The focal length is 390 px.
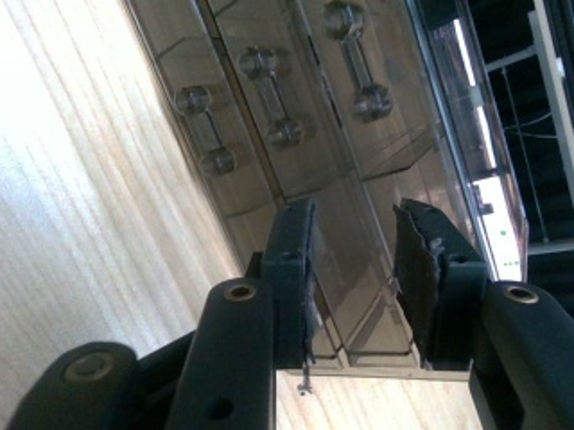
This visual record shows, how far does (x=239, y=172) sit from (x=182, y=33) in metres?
0.06

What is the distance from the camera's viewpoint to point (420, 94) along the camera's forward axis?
110mm

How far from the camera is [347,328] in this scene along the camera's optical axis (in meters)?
0.16

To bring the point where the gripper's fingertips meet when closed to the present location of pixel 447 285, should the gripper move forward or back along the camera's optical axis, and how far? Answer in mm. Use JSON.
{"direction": "back", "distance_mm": 39}

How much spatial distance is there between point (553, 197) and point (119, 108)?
1846 millimetres

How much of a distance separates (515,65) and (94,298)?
1623 mm

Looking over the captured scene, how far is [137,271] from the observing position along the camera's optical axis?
0.469 ft

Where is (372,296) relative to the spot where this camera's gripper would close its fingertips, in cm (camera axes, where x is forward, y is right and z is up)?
(3.7, 1.5, -2.5)

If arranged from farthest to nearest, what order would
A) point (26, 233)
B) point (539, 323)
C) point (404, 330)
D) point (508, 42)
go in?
point (508, 42)
point (404, 330)
point (26, 233)
point (539, 323)

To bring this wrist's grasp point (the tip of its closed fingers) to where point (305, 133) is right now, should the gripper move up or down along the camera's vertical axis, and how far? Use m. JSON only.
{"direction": "up", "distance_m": 0.035}

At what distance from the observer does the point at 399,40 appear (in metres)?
0.10

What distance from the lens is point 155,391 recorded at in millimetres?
64

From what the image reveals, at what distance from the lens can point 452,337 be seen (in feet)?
0.25

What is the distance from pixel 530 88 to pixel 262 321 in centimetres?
178.4

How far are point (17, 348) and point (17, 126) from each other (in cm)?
6.5

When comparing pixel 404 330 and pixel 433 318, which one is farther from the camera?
pixel 404 330

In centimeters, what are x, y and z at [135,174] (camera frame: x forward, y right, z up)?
(14.9, -5.6, 1.5)

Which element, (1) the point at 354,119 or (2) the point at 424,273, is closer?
(2) the point at 424,273

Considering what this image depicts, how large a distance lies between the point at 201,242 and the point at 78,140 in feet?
0.19

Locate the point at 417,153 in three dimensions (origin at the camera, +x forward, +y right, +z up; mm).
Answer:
(102, 35, 17)

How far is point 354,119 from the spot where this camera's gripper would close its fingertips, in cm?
4.0

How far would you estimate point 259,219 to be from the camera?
163 mm

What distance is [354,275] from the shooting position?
14.9cm

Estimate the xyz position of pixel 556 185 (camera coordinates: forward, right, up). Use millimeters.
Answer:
(1540, 1131, 124)

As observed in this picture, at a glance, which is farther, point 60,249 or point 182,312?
point 182,312

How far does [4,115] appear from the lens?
0.12 meters

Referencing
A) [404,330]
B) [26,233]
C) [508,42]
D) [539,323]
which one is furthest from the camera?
[508,42]
